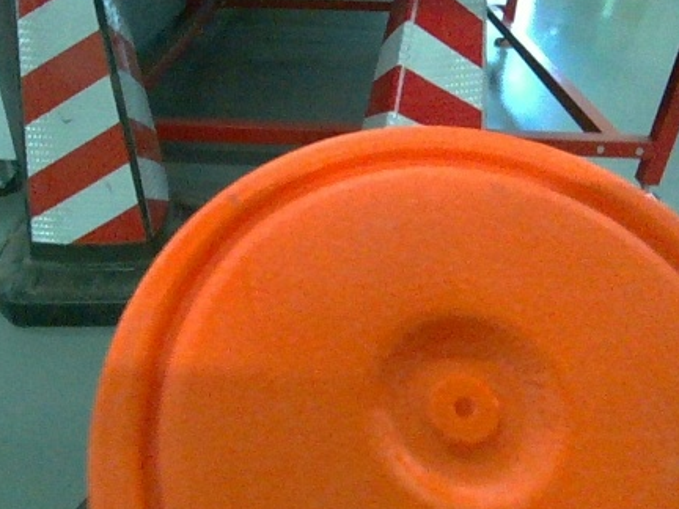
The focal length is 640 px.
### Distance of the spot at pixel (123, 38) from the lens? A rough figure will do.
91 centimetres

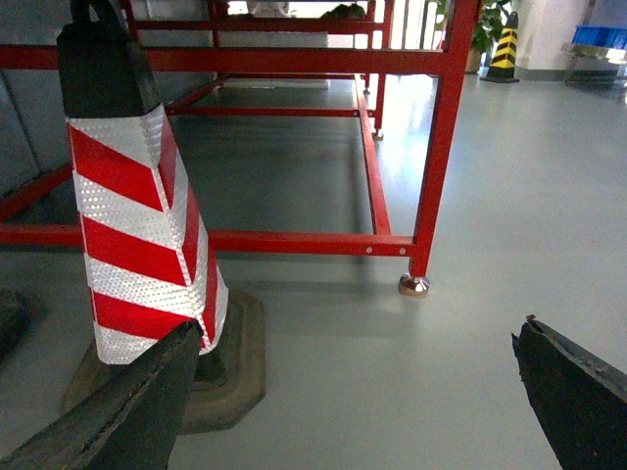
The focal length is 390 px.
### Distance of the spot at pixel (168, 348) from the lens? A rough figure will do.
9 centimetres

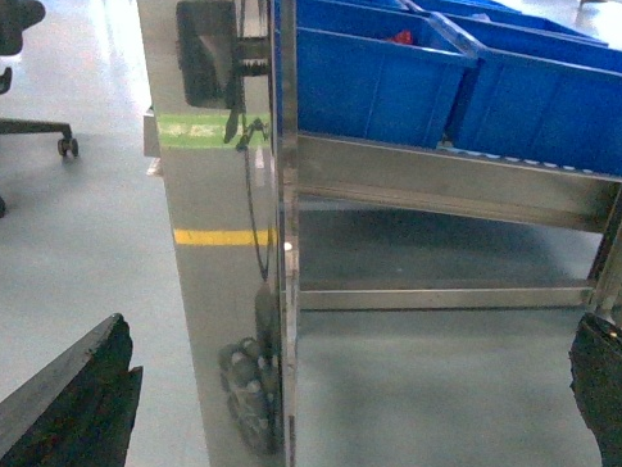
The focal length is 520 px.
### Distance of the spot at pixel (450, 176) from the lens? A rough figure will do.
86 centimetres

